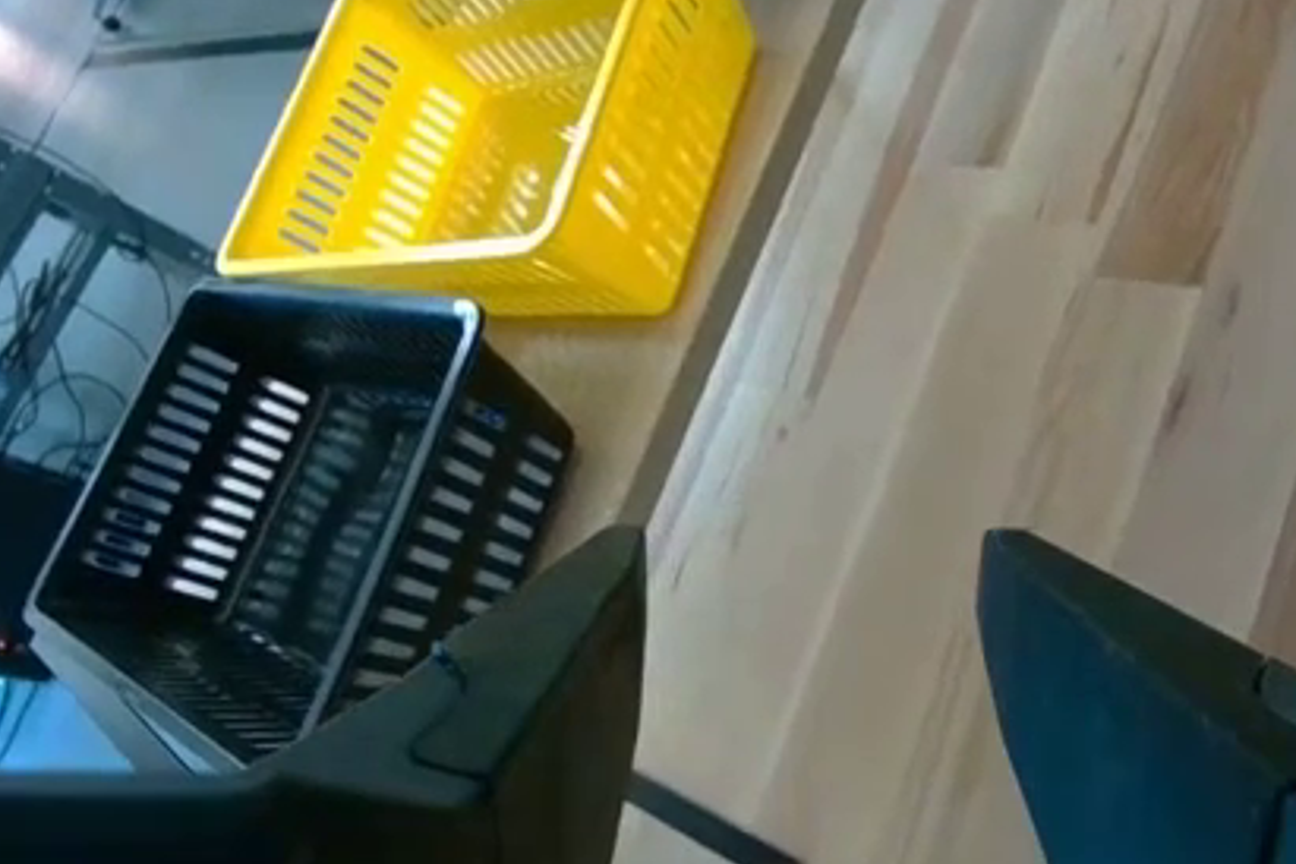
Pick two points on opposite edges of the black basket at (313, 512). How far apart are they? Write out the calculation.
Real size ≈ 12.6 cm
Edges: (193, 745), (429, 299)
Size in the image = √((429 − 193)² + (745 − 299)²) = 505 px
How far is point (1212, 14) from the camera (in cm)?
39.3
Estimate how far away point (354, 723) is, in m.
0.064
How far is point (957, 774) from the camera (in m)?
0.333
